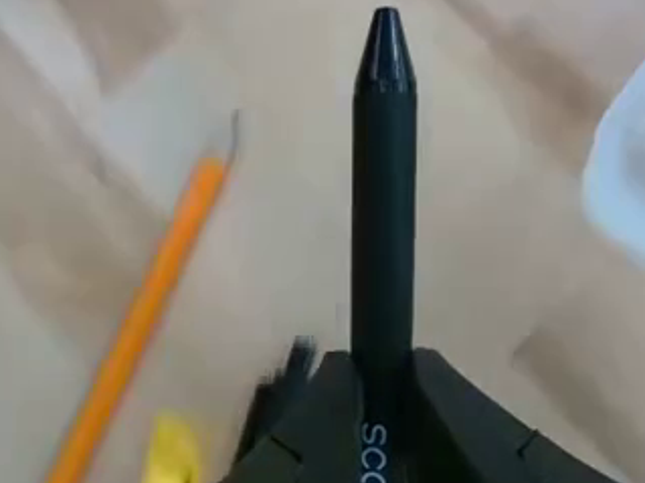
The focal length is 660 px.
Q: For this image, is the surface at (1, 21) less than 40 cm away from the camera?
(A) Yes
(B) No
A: (A)
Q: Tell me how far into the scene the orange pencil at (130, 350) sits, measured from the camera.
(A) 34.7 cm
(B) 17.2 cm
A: (B)
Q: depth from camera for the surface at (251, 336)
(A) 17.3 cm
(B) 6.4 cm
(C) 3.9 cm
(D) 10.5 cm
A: (A)
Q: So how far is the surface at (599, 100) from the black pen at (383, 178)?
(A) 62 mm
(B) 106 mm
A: (B)
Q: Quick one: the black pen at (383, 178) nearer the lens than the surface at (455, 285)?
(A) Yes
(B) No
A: (A)
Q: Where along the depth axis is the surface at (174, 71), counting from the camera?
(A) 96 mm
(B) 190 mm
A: (B)
